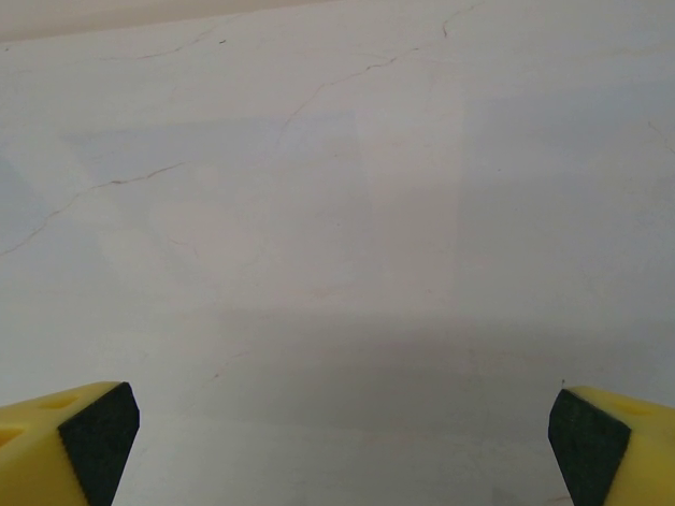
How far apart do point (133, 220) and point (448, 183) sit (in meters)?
0.18

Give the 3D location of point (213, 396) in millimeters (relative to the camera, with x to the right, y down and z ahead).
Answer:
(-50, 58, 170)

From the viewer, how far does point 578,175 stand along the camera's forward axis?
205mm

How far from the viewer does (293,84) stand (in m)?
0.30

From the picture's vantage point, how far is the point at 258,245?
0.22 meters

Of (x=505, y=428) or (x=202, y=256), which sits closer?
(x=505, y=428)

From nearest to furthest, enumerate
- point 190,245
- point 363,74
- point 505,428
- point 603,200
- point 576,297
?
point 505,428, point 576,297, point 603,200, point 190,245, point 363,74

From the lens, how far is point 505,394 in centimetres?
15.1

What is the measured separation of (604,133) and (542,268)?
9.5 centimetres

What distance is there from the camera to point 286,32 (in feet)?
1.16

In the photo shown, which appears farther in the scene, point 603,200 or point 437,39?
point 437,39

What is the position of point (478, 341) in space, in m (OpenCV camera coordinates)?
(0.055, 0.034, 0.165)

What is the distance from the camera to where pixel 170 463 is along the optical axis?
0.514ft

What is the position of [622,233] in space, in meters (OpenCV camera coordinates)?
(0.124, -0.008, 0.182)

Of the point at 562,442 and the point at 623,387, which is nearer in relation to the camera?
the point at 562,442

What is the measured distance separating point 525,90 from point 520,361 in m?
0.17

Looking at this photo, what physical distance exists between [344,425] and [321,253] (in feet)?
0.27

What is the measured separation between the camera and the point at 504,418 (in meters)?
0.15

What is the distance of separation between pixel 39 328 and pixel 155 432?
0.309 ft

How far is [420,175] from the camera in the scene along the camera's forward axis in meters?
0.23

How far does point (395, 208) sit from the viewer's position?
0.701ft

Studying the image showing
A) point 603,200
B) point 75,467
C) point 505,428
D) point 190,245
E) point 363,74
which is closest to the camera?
point 75,467

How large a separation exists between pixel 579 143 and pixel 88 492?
0.24m
